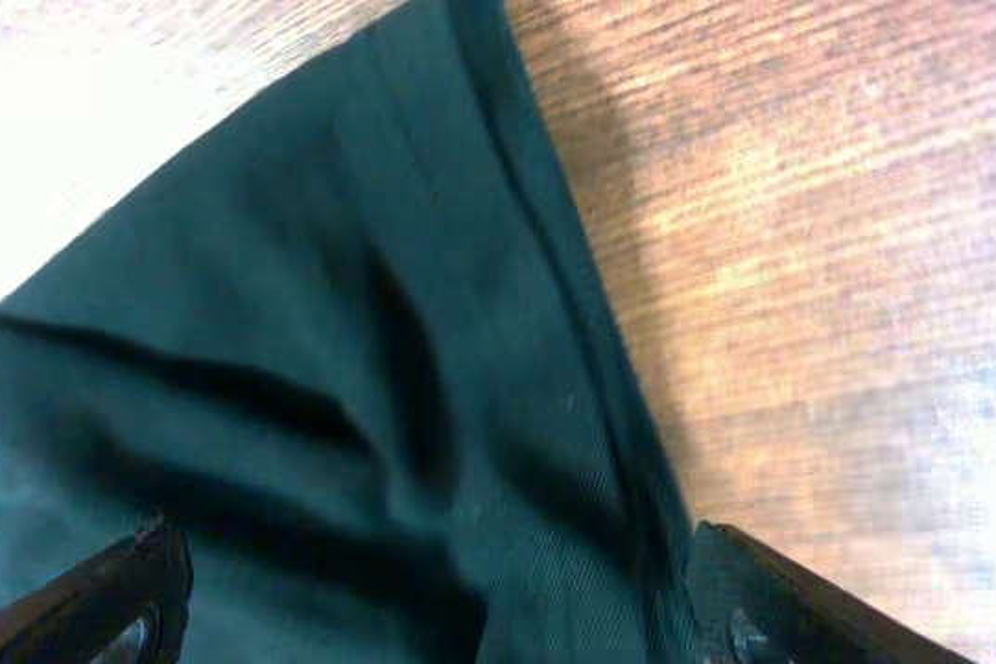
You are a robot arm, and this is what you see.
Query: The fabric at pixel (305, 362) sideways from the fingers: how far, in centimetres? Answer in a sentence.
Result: The left/right displacement of the fabric at pixel (305, 362) relative to the tool tip is 3.4 centimeters left.
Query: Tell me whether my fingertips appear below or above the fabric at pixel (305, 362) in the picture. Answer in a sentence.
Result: The fingertips appear below the fabric at pixel (305, 362) in the picture.
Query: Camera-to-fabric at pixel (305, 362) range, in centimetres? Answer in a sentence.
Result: The z-distance from the camera to the fabric at pixel (305, 362) is 13.9 centimeters.
